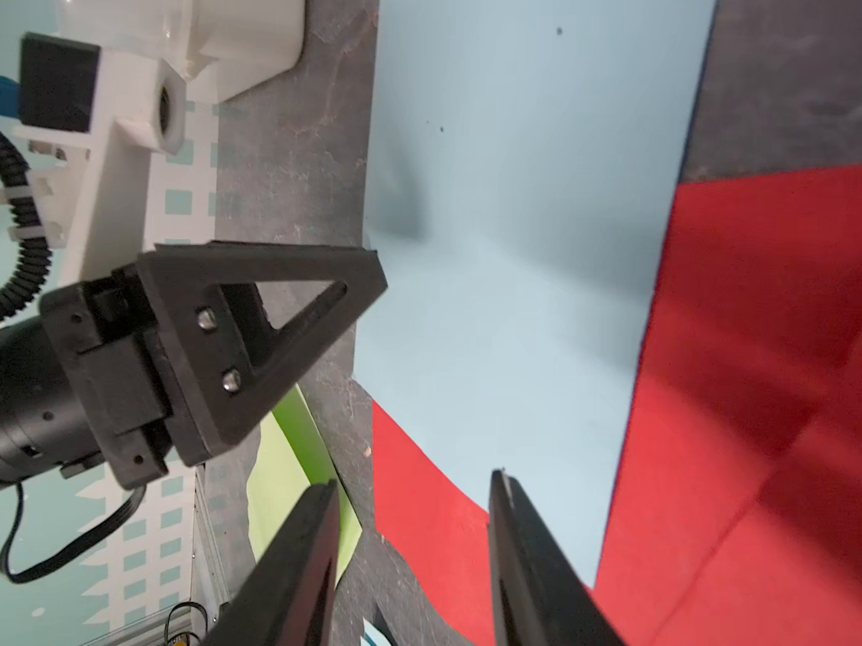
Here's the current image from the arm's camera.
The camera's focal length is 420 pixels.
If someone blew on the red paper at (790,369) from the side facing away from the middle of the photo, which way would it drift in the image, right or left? left
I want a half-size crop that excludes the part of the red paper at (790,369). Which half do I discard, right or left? right
